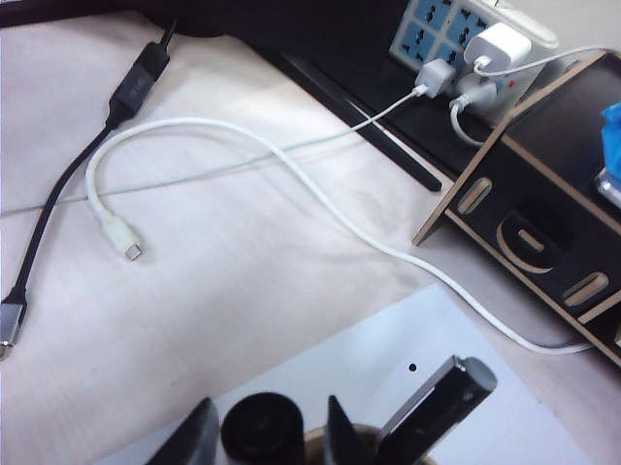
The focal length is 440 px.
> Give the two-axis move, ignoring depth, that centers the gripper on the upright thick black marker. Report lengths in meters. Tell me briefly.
That's 0.003 m to the left and 0.006 m down.
